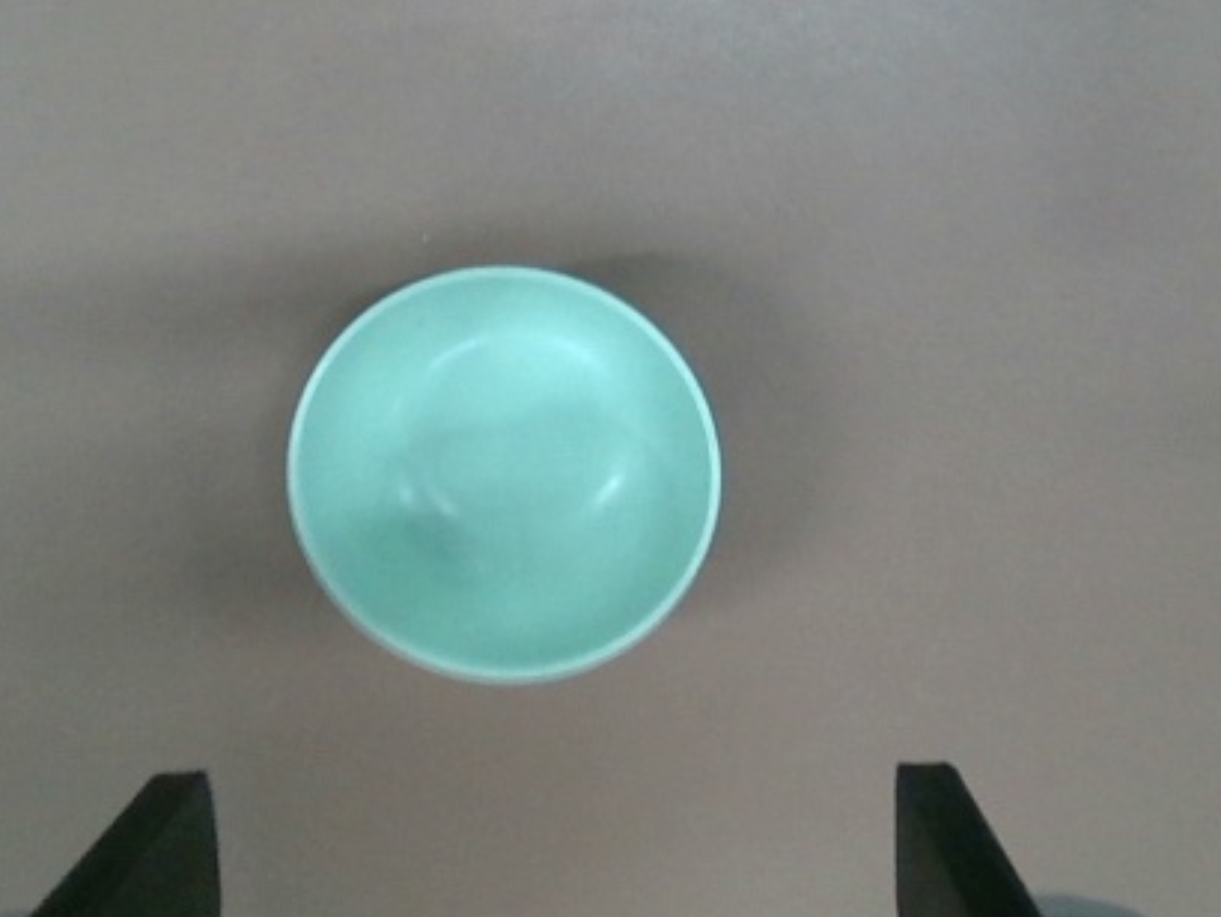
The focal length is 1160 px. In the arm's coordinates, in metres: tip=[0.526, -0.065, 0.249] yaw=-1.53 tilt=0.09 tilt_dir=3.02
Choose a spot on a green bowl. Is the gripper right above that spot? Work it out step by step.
Green bowl: at (501, 451)
Spot straight below the gripper: (604, 402)
Offset right in the image: about -0.036 m
Offset up in the image: about -0.018 m
Image right, in the arm's axes = (cos(yaw), sin(yaw)) = (cos(-1.53), sin(-1.53)) = (0.041, -0.999)
Image up, in the arm's axes = (-sin(yaw), cos(yaw)) = (0.999, 0.041)
Move = offset right * image right + offset up * image up = -0.036 * (0.041, -0.999) + (-0.018) * (0.999, 0.041) = (-0.019, 0.035) m
Goal = tip + move = (0.526, -0.065) + (-0.019, 0.035) = (0.507, -0.030) m
Length of the move = sqrt((-0.019)^2 + 0.035^2) = 0.040 m
Lined up (within 0.02 m)? 0.040 >= 0.02, so no
